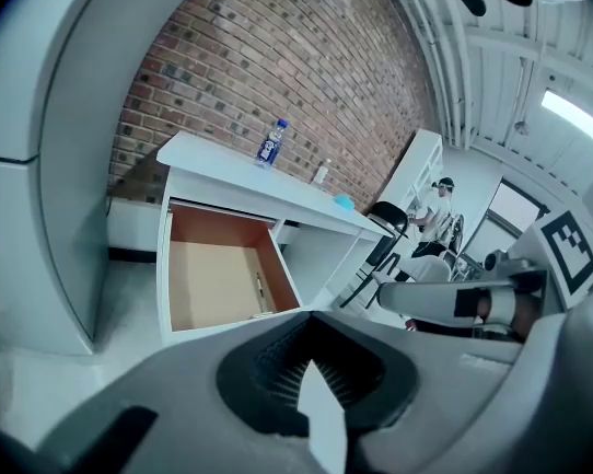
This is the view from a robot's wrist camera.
Which is nearest the camera out of the drawer at 213,284 and the surface at 370,198? -> the drawer at 213,284
In terms of distance from the camera, does the surface at 302,78 exceed the surface at 357,301? Yes or no? -> no
Give me the depth of the surface at 197,120. -> 59.7cm
What's the depth of the surface at 332,137 in this frame? -> 101.7cm
